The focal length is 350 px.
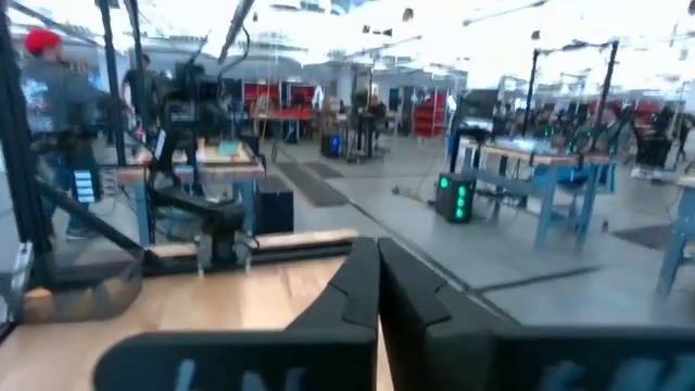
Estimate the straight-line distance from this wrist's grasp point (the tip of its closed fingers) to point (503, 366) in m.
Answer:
0.070

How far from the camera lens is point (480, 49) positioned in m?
4.853

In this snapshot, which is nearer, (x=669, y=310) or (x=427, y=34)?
(x=669, y=310)

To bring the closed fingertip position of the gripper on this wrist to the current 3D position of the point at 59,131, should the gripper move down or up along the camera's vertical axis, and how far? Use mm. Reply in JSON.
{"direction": "up", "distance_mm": 331}

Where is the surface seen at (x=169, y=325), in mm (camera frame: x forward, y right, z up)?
(636, -324, -235)

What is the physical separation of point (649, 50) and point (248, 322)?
18.847ft

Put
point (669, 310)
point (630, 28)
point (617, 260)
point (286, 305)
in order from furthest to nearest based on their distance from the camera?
point (630, 28) → point (617, 260) → point (669, 310) → point (286, 305)

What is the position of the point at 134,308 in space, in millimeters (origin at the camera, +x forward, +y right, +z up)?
(676, -414, -219)

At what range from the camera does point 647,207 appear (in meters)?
4.176

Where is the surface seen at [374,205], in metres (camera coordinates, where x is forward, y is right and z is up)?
(3.862, 0.284, -0.110)

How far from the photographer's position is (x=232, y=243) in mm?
859

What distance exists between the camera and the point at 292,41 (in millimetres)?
5054

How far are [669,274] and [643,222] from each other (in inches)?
66.72

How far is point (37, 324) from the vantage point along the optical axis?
0.622m

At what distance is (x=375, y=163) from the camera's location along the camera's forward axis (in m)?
5.300

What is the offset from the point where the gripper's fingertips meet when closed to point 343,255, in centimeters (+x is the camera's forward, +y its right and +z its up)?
(84.1, -2.2, -14.3)

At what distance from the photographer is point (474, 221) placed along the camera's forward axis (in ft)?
11.612

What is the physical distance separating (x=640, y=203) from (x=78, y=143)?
5.585 metres

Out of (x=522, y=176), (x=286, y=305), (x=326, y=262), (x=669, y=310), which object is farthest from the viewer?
(x=522, y=176)

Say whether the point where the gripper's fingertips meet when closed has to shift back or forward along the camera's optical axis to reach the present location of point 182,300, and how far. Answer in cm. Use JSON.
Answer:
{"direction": "forward", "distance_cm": 60.5}

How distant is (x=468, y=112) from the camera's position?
386.1 centimetres

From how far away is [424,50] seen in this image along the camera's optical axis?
5036 millimetres

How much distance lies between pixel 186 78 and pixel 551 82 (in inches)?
177.18

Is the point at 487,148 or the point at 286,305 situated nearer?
the point at 286,305

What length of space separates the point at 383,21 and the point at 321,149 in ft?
6.696

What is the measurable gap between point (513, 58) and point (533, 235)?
2.712 metres

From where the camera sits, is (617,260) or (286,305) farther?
(617,260)
